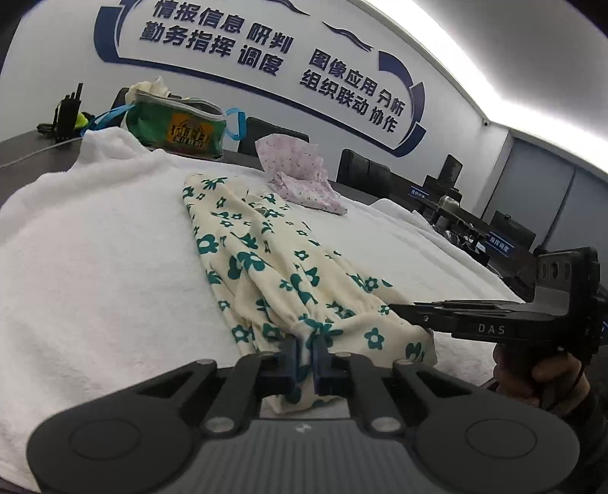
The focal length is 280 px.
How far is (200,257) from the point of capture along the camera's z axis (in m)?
0.258

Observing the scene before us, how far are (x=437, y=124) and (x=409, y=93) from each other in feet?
2.352

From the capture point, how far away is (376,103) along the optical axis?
2.780m

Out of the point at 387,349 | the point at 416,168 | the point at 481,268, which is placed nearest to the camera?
the point at 387,349

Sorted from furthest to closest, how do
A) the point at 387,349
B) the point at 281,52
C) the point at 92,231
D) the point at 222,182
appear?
the point at 281,52, the point at 222,182, the point at 92,231, the point at 387,349

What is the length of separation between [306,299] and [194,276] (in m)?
0.105

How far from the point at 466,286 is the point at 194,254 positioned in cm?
56.7

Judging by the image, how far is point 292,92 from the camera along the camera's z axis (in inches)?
93.66

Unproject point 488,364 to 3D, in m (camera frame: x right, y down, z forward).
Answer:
(0.239, 0.115, 0.295)

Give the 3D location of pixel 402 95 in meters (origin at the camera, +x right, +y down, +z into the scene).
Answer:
(1.219, -2.211, 2.822)

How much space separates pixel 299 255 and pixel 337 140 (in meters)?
3.051

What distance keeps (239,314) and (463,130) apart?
15.617ft

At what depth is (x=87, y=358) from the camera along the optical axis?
0.390 ft

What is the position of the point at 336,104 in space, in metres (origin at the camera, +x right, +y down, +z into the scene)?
(0.348, -1.830, 2.627)

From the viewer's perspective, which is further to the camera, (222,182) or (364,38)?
(364,38)

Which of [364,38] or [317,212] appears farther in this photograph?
[364,38]

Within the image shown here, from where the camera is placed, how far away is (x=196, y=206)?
0.324m

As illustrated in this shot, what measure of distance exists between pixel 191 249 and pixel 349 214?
0.500 metres

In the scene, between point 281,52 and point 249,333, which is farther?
point 281,52

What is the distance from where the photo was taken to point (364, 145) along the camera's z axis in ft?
10.014

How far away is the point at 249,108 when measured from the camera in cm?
231.6

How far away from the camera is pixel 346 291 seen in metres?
0.213

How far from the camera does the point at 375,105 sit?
278.9 centimetres
